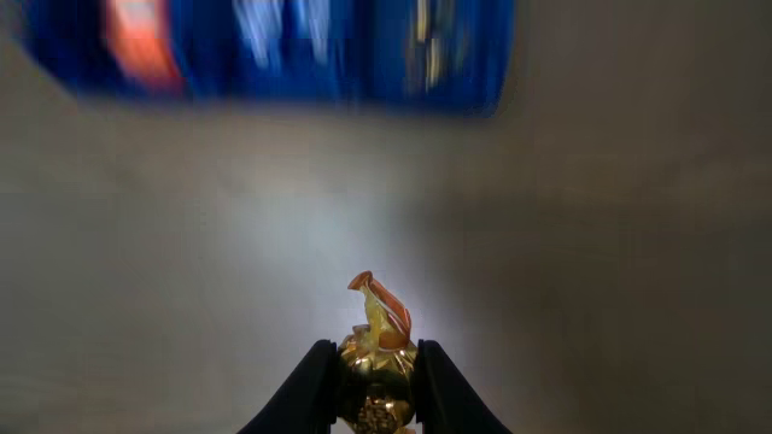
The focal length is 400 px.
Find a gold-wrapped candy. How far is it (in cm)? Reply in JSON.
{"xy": [376, 403], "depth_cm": 8.3}
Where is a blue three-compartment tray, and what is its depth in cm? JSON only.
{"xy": [416, 54], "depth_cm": 25.7}
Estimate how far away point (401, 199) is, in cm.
29.4
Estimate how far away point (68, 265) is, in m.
0.311
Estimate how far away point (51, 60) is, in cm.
26.1
